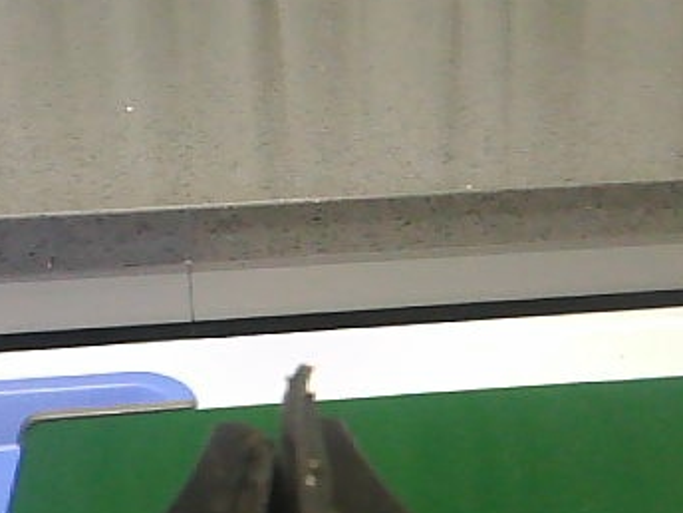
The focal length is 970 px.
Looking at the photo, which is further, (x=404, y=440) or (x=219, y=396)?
(x=219, y=396)

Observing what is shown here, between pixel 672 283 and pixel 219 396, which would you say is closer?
pixel 219 396

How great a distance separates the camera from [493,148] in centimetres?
67.0

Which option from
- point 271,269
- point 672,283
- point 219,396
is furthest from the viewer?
point 672,283

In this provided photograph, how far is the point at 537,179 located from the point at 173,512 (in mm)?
549

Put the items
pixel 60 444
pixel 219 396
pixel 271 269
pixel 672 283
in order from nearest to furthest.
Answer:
pixel 60 444
pixel 219 396
pixel 271 269
pixel 672 283

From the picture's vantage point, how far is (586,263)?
0.646m

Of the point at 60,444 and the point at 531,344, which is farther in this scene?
the point at 531,344

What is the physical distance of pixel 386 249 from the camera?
61.8 centimetres

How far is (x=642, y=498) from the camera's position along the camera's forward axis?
1.296ft

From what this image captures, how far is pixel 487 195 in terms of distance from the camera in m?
0.608

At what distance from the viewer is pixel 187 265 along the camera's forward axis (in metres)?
0.604

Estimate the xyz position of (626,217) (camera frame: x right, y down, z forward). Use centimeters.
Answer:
(17.8, -2.4, 62.8)

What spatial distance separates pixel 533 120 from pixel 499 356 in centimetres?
19.6

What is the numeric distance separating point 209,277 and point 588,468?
0.283 m

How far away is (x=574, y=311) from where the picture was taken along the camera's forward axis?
2.173 ft

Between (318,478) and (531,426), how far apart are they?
1.152ft

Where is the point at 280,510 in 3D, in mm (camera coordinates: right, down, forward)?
(-7, 28, 107)

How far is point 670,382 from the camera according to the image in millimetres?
464

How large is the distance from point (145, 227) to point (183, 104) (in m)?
0.204

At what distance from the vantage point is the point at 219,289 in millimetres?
619

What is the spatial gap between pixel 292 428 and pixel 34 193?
52.3 centimetres

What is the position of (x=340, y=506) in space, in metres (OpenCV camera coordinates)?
(0.000, 0.023, 0.092)
